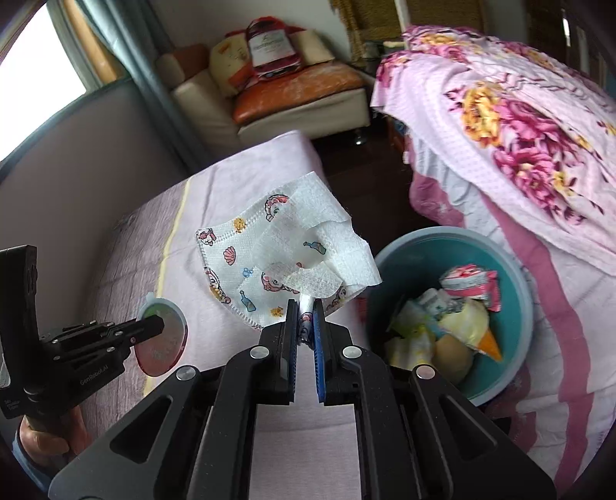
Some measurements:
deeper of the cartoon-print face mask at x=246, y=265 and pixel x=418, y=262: Pixel x=418, y=262
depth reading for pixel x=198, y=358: 8.7 inches
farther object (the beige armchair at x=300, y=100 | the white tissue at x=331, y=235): The beige armchair
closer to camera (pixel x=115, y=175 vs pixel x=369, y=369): Pixel x=369, y=369
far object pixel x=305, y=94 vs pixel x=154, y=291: Pixel x=305, y=94
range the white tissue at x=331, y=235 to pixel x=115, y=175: 35.8 inches
